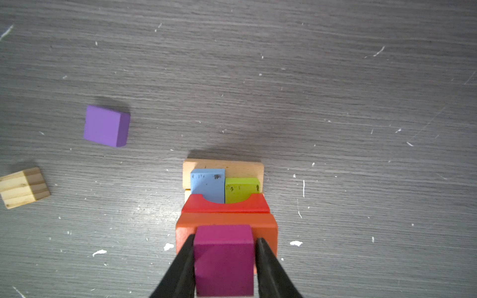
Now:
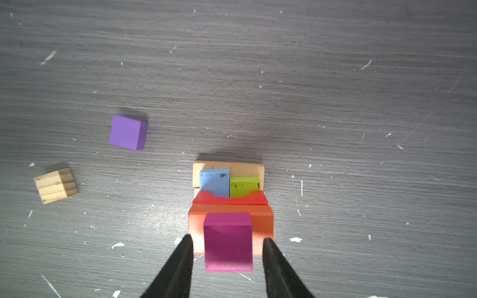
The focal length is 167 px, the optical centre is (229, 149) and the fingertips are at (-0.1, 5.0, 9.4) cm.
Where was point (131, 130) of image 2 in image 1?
[109, 123]
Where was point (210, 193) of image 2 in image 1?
[203, 198]
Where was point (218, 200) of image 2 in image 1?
[212, 207]
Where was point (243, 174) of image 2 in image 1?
[240, 175]
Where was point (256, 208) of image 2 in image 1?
[257, 218]
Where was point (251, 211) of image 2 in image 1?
[251, 223]
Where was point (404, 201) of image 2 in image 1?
[410, 201]
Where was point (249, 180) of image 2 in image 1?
[247, 182]
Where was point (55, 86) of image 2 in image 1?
[16, 70]
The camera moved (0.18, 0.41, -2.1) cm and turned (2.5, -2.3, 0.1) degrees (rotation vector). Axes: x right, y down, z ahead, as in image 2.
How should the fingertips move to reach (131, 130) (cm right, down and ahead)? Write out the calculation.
Same point in image 1: (109, 123)
Lens distortion: small
With the camera's turn undone = (109, 123) rotated by (-2.5, 2.3, -0.1) degrees = (119, 131)
Shift in x = 119 - 131 = -12 px
Pixels from centre = 119 - 229 = -110 px
Depth = (focal length * move right - pixels from centre * move ahead) / shift = (167 * 0.18 - (-110) * (-2.1)) / (-12) = (30.06 - 231) / (-12) = -200.94 / (-12) = 16.7 cm
Right of the camera = (x - centre x) * depth / focal length = (131 - 229) * 16.7 / 167 = -9.8 cm
Down from the camera = (y - centre y) * depth / focal length = (130 - 149) * 16.7 / 167 = -1.9 cm
From the fingertips = (right, down, depth) - fingertips = (-9.8, -1.9, 16.7) - (-0.1, 5.0, 9.4) = (-9.7, -6.9, 7.3) cm
Would the fingertips close on that exact spot? no
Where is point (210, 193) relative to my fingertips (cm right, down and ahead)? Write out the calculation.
Same point in image 1: (203, 198)
Lens distortion: small
With the camera's turn undone = (203, 198) rotated by (-2.5, 2.3, -0.1) degrees = (210, 206)
Shift in y = 206 - 193 = 13 px
Pixels from centre = 206 - 149 = 57 px
Depth = (focal length * move down - pixels from centre * move ahead) / shift = (167 * 0.41 - 57 * (-2.1)) / 13 = (68.47 - (-119.7)) / 13 = 188.17 / 13 = 14.5 cm
Right of the camera ~ -1.6 cm
Down from the camera ~ 3.5 cm
From the fingertips = (right, down, depth) - fingertips = (-1.6, 3.5, 14.5) - (-0.1, 5.0, 9.4) = (-1.5, -1.5, 5.1) cm
Would the fingertips close on that exact spot? no
